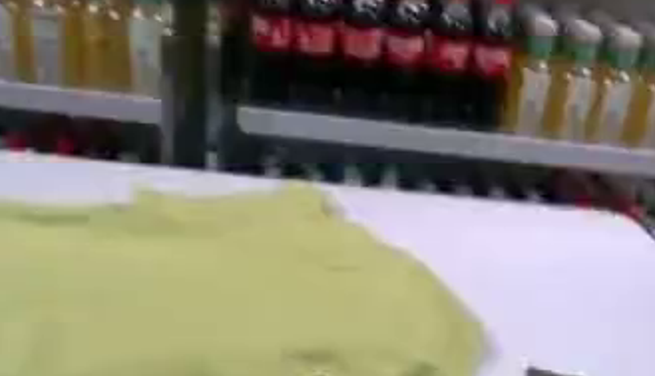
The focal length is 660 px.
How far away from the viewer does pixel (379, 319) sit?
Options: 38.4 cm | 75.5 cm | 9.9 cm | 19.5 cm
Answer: 38.4 cm
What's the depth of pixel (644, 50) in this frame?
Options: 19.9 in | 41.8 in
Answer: 41.8 in
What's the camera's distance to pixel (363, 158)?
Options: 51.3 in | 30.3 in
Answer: 51.3 in
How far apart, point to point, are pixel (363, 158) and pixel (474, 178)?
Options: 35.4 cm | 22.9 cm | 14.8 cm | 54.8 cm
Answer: 22.9 cm
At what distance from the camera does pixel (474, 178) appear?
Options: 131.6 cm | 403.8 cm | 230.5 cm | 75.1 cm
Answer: 131.6 cm
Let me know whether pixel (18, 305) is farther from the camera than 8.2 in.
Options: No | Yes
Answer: Yes
